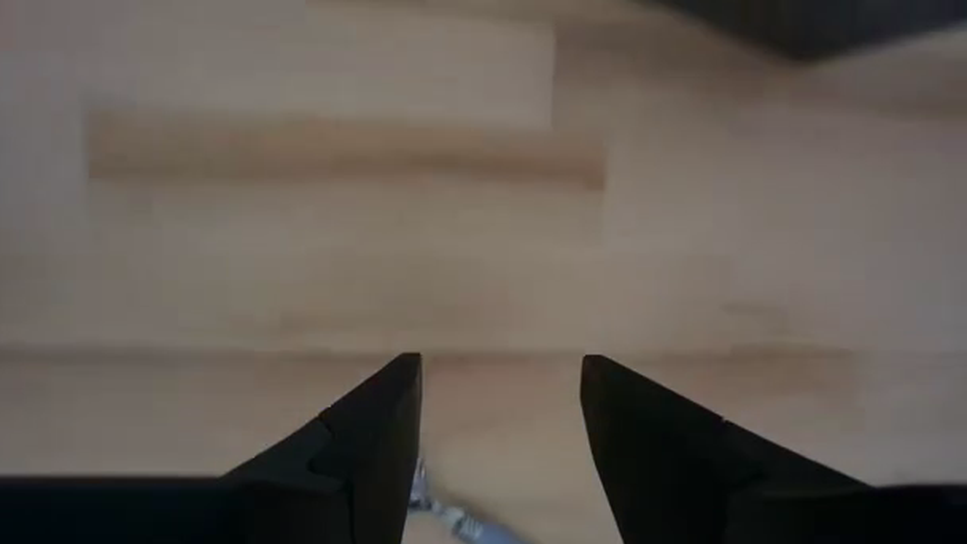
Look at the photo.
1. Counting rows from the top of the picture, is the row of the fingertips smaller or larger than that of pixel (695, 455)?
smaller
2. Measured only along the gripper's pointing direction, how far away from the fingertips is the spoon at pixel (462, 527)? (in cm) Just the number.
8.1
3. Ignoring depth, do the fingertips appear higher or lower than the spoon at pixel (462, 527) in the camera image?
higher
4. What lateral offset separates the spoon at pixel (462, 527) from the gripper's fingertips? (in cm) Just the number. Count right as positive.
-1.0
